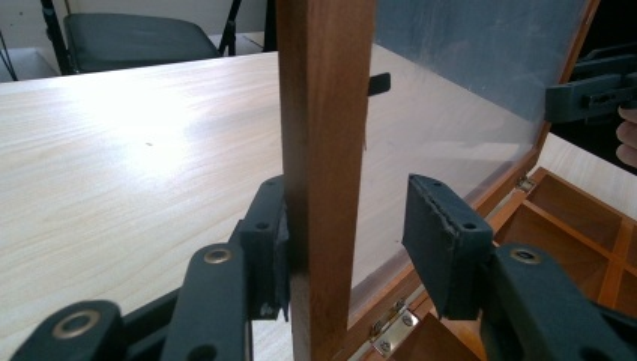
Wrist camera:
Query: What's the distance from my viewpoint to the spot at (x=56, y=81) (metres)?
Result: 0.299
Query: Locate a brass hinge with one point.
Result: (x=391, y=330)
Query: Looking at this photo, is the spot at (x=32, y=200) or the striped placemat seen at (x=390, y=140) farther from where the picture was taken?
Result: no striped placemat in view
